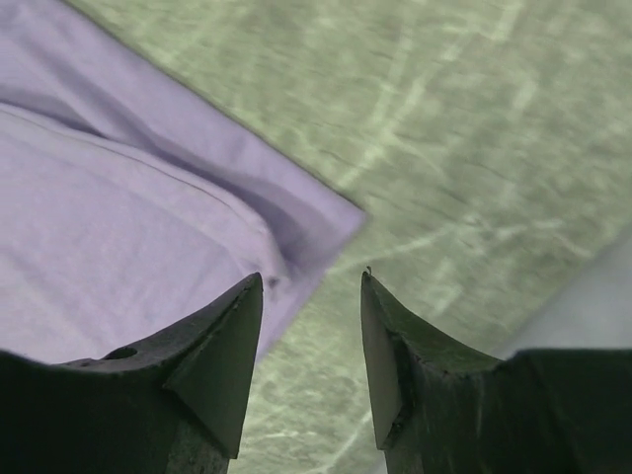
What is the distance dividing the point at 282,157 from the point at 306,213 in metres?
0.037

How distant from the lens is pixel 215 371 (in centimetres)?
8.9

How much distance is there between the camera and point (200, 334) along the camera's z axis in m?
0.088

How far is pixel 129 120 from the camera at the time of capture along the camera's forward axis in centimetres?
21.3

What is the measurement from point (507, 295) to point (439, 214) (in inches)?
3.16

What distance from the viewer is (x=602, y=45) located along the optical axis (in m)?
0.201

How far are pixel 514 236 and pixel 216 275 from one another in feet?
0.635

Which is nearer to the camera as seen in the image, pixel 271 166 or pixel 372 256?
pixel 271 166

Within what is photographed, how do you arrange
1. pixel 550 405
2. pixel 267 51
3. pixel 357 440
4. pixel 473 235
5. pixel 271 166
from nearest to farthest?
pixel 550 405 → pixel 267 51 → pixel 271 166 → pixel 473 235 → pixel 357 440

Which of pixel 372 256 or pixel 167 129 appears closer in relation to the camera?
pixel 167 129

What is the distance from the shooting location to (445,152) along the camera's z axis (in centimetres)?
22.4

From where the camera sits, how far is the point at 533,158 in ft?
0.740

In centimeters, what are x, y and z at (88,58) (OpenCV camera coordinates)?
(-12.3, -9.2, 20.0)

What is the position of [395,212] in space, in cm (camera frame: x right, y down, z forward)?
(4.4, -1.4, 23.9)

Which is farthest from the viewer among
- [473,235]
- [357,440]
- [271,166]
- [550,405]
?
[357,440]

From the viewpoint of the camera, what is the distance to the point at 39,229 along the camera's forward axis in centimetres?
23.9

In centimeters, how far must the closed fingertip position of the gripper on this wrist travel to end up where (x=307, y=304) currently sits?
12.0

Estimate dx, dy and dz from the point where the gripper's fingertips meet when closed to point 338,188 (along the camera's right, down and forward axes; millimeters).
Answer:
(14, -46, 83)

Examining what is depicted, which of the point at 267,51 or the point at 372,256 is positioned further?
the point at 372,256

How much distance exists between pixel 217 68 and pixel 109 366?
179mm

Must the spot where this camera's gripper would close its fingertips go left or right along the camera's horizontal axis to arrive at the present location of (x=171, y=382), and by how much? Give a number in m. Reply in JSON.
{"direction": "left", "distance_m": 0.020}

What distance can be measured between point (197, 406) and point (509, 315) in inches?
9.85

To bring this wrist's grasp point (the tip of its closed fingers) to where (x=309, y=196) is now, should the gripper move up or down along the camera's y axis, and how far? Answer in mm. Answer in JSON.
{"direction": "up", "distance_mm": 42}

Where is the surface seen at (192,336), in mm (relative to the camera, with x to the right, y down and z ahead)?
(-30, 23, 87)

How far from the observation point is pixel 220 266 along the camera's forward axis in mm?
252

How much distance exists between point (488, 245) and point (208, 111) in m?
0.188

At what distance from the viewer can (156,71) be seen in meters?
0.204
